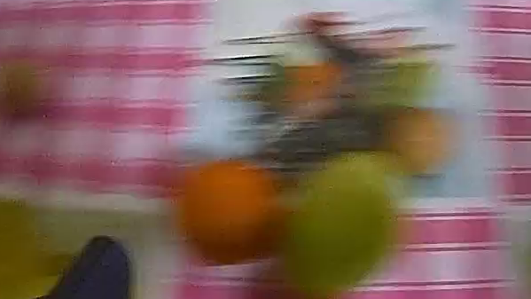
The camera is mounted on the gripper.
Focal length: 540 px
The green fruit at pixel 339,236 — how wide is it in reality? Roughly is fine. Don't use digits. Three centimetres
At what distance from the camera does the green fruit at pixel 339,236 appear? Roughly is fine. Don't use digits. Sixteen centimetres
